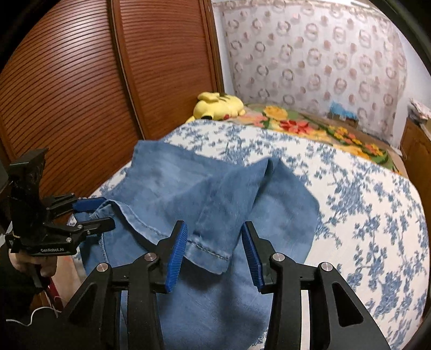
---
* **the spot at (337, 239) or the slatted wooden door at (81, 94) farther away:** the slatted wooden door at (81, 94)
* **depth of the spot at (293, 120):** 1098 millimetres
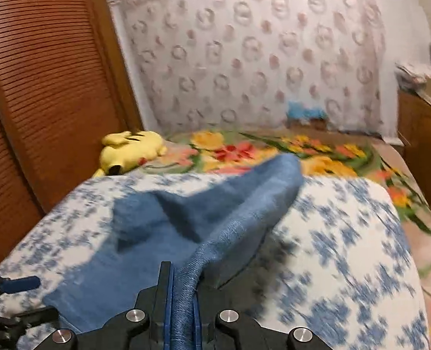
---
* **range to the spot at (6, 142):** 688 millimetres
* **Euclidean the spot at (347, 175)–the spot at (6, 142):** 1419 millimetres
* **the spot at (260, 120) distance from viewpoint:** 2101 millimetres
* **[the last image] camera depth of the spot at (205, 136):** 1554 millimetres
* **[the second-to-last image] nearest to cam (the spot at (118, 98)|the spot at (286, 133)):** the spot at (118, 98)
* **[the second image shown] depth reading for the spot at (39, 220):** 829 millimetres
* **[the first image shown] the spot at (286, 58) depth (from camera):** 1349 millimetres
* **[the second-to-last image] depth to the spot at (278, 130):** 1003 millimetres
